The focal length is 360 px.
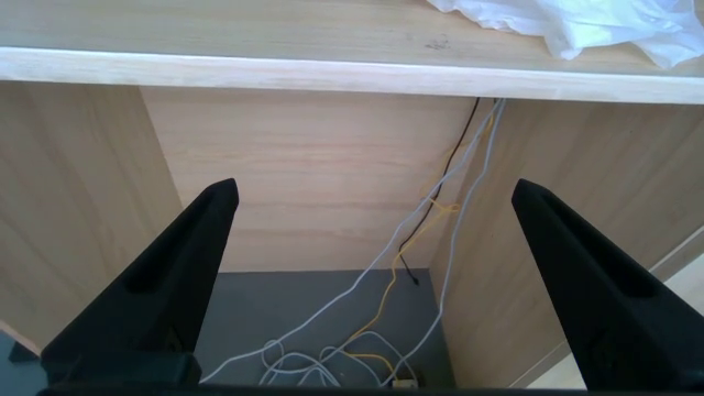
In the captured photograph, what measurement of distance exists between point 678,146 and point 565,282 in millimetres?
438

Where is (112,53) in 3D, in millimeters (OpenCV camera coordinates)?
(-132, -89, 201)

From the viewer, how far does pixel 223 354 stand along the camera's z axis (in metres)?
1.002

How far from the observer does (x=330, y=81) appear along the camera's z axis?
22.0 cm

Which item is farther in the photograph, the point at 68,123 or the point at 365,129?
the point at 365,129

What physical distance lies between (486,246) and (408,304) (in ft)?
1.263

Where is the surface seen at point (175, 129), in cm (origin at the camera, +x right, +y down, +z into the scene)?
(-37.3, -17.8, 77.6)

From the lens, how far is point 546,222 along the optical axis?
0.368 ft

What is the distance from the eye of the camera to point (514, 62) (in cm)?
22.7

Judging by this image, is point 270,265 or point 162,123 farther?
point 270,265

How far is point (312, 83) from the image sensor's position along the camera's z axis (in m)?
0.221

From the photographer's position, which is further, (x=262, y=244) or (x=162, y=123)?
(x=262, y=244)

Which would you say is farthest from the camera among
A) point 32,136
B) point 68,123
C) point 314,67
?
point 68,123

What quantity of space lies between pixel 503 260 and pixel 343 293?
20.67 inches

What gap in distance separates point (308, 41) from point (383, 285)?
39.36 inches

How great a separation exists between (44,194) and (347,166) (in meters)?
0.569

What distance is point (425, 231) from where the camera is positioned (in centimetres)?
106.8

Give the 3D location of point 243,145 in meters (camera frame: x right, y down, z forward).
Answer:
(-0.239, -0.149, 0.819)

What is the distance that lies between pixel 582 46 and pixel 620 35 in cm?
2.0

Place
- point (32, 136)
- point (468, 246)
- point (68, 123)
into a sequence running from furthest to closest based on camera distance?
point (468, 246)
point (68, 123)
point (32, 136)

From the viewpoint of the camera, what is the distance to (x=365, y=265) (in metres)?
1.185

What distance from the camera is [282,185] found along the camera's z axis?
2.994 feet

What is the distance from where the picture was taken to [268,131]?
2.613 ft
